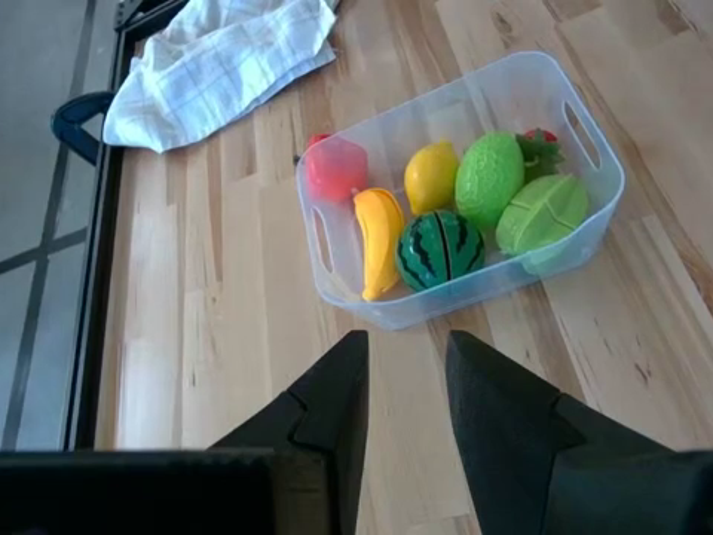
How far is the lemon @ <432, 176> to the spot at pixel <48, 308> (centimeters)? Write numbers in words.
two hundred six centimetres

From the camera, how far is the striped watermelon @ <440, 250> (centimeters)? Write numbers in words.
thirty-two centimetres

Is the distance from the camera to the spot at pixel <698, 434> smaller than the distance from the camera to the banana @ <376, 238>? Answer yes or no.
yes

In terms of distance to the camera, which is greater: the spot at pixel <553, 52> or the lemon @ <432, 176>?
the spot at pixel <553, 52>

